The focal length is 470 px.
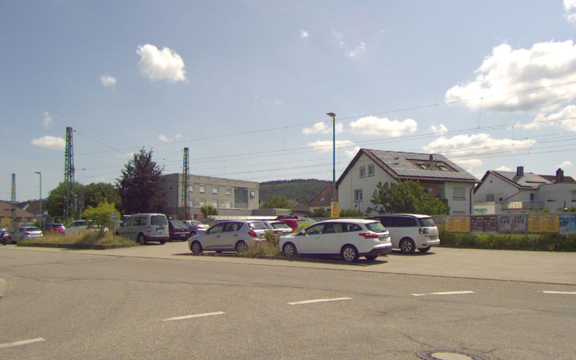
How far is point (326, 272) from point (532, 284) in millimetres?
5068

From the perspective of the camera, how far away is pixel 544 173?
72.9 metres

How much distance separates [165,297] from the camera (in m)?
9.09

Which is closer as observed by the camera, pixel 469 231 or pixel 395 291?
pixel 395 291

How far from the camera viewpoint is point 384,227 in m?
16.9

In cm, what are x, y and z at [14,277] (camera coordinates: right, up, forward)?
(-782, -267, 1275)

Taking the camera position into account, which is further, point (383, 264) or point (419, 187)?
point (419, 187)

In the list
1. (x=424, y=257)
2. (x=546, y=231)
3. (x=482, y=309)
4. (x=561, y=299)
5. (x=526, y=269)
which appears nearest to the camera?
(x=482, y=309)

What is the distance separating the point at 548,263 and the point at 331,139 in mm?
12117

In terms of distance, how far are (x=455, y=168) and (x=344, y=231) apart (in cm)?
4448

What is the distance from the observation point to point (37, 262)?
16766mm

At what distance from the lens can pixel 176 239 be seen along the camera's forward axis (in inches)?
1117

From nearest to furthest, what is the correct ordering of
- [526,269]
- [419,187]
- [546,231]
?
1. [526,269]
2. [546,231]
3. [419,187]

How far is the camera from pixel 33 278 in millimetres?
12528

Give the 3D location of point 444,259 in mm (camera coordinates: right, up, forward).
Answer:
(5159, -2554, 15621)

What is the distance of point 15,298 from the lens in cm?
934

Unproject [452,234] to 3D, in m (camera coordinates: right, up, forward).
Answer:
(8.44, -2.72, 24.43)

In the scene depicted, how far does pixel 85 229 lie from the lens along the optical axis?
2758 cm

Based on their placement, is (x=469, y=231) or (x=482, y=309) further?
(x=469, y=231)

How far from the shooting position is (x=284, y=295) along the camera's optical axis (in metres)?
9.34

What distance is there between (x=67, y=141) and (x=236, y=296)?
44268 mm

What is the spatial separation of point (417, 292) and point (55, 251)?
18.9 m

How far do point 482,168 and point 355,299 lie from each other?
215 feet
